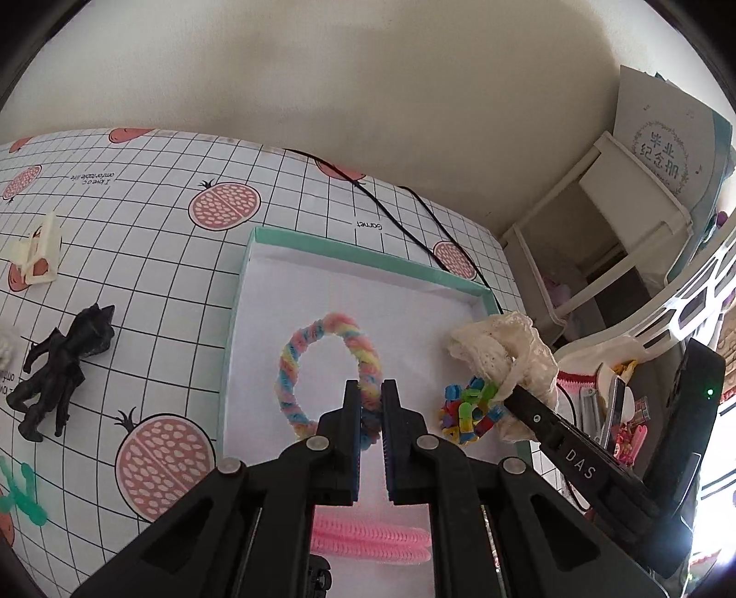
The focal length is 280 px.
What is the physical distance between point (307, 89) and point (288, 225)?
0.733 ft

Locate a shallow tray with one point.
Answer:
[295,295]

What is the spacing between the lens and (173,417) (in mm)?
127

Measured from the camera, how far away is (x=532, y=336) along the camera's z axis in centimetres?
18.7

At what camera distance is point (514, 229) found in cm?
47.1

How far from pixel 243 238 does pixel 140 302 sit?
9.7 cm

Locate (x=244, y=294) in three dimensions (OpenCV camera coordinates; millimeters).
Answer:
(-84, -15, 181)

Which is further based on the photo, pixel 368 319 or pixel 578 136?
pixel 578 136

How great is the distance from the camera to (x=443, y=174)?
40.7 cm

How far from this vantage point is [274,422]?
0.498 feet

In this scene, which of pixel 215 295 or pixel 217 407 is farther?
pixel 215 295

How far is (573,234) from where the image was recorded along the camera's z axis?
1.536ft

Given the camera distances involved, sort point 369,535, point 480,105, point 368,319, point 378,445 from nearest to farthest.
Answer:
point 369,535 < point 378,445 < point 368,319 < point 480,105

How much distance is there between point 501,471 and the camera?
0.217 ft

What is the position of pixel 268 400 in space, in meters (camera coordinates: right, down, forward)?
(-0.059, 0.050, 0.156)

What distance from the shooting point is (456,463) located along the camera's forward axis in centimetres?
7.0

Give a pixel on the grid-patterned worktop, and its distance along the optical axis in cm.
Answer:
(152, 221), 17.3 cm

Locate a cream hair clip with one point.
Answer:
[39,253]

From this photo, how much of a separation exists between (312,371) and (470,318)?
0.565ft

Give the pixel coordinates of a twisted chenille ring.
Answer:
(329, 368)

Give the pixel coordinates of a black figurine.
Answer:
(60,368)

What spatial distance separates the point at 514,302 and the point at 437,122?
278mm
